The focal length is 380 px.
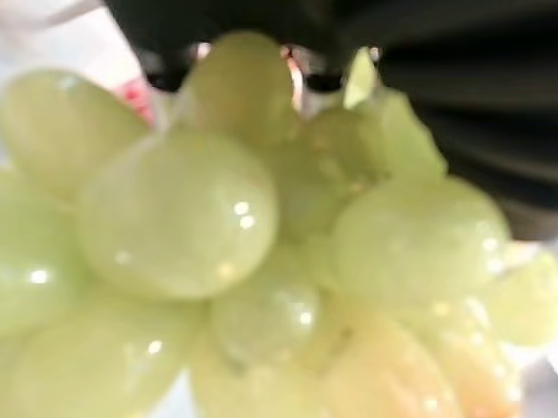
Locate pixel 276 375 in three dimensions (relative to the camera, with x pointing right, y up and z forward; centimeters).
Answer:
(0.0, -3.1, 6.9)

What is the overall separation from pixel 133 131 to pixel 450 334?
0.249 feet

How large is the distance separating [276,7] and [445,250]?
50 millimetres

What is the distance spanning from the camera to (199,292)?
0.203 ft

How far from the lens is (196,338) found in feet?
0.230

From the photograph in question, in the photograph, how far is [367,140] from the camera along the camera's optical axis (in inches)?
3.36

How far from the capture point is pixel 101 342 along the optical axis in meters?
0.061

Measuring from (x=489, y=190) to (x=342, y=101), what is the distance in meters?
0.049

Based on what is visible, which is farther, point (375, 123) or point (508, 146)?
point (375, 123)

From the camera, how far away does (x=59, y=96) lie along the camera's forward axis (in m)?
0.079

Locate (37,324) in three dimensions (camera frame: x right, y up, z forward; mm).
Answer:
(-38, -18, 60)

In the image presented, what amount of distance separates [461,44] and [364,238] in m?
0.031

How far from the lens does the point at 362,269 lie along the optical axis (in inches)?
2.60

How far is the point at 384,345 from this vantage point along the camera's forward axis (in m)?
0.067

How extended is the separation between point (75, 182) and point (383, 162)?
2.47 inches

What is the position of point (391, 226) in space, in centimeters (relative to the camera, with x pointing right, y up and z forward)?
(1.9, -0.3, 6.4)

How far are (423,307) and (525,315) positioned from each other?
0.123ft

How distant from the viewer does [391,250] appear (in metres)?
0.063

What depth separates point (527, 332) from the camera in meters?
0.087

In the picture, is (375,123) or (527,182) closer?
(527,182)

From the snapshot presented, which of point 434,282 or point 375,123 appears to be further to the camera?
point 375,123
